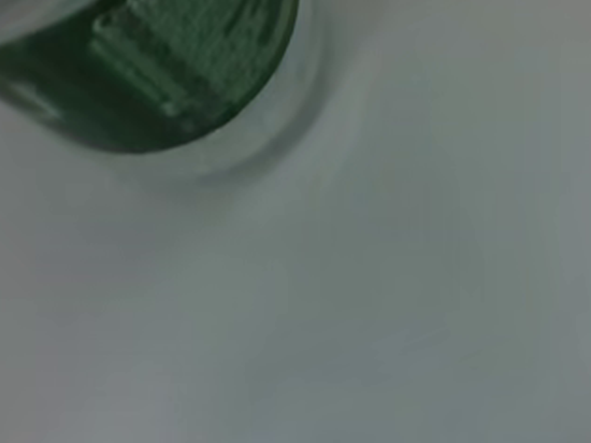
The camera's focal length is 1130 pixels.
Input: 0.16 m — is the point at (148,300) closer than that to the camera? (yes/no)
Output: No.
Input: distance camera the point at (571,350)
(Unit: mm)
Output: 203 mm or so.
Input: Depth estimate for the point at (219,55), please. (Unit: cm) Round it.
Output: Depth: 18 cm.
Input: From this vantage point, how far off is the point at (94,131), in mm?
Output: Around 191 mm.
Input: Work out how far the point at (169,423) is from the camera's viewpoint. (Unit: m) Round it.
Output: Around 0.22 m.
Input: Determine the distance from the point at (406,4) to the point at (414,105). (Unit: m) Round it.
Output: I'd say 0.02 m.
